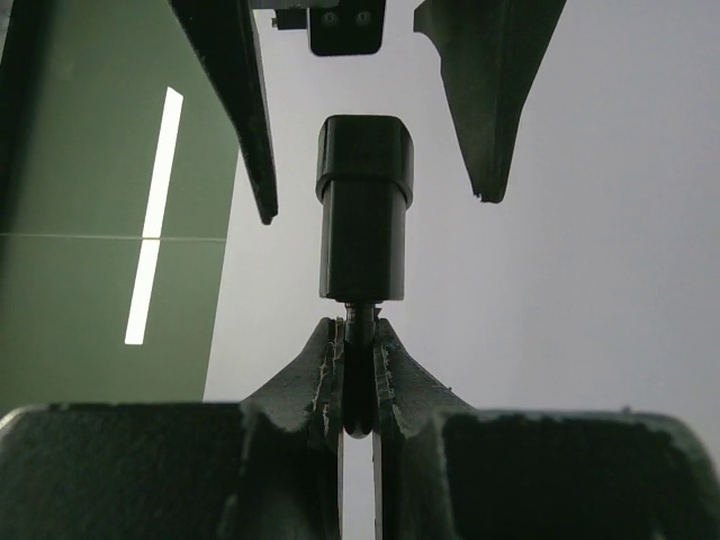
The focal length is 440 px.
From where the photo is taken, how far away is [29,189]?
1.20 metres

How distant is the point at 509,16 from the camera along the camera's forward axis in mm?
122

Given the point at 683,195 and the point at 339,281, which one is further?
the point at 683,195

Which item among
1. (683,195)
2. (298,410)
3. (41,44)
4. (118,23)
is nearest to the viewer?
(298,410)

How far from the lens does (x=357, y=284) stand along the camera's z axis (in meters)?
0.11

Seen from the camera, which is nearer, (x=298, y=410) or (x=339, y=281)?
(x=298, y=410)

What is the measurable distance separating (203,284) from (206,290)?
0.02m

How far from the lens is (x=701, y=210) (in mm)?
521

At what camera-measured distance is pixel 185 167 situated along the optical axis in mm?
1051

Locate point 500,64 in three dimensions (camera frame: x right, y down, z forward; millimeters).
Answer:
(40, -61, 126)

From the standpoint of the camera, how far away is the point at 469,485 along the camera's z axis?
0.108 ft

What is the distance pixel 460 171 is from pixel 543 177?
0.11 meters

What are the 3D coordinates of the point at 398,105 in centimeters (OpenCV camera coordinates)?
(6.0, -26.4, 68.6)

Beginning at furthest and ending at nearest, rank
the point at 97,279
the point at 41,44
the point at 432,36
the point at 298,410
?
the point at 41,44 → the point at 97,279 → the point at 432,36 → the point at 298,410

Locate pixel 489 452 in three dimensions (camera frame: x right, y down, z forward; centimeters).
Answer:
(0.9, 1.3, 3.2)

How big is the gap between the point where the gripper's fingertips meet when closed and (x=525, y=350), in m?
0.49

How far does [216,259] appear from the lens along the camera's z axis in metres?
1.00

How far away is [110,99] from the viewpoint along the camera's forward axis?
114.5 cm

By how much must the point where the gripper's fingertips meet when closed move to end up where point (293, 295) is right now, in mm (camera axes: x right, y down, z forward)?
(-109, 15, 562)

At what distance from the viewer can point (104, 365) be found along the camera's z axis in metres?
1.05

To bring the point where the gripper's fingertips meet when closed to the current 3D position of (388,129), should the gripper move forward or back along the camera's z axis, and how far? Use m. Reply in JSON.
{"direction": "back", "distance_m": 0.031}

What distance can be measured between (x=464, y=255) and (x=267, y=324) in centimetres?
33.2

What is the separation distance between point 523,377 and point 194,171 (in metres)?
0.85

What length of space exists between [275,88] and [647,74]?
1.852ft

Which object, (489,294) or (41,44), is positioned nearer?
(489,294)

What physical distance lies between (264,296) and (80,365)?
65.6 cm

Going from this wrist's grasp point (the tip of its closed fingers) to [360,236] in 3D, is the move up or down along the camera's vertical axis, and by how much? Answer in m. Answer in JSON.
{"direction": "up", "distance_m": 0.028}
